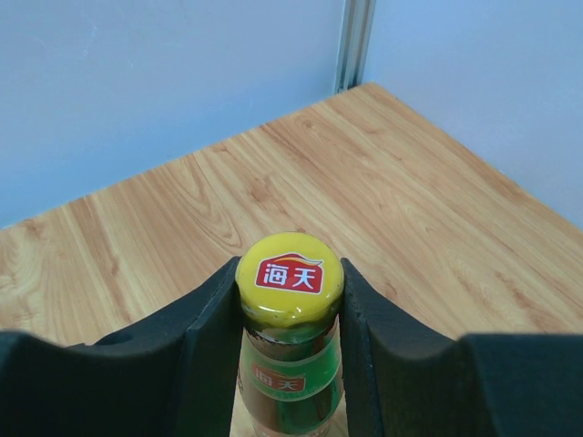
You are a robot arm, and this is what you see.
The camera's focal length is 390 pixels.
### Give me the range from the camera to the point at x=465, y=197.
46.0 cm

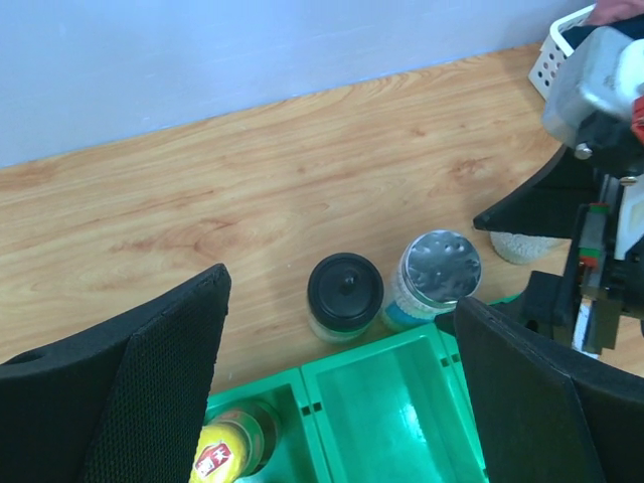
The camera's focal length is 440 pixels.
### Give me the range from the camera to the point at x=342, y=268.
35.1 cm

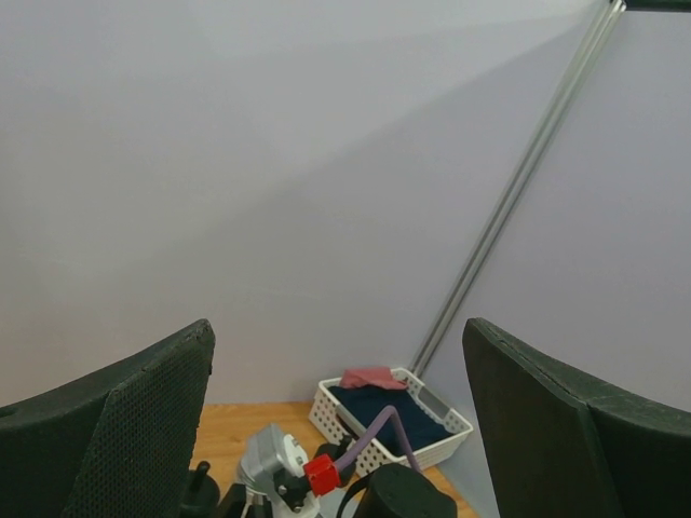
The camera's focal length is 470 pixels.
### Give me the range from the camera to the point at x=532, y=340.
90.4 cm

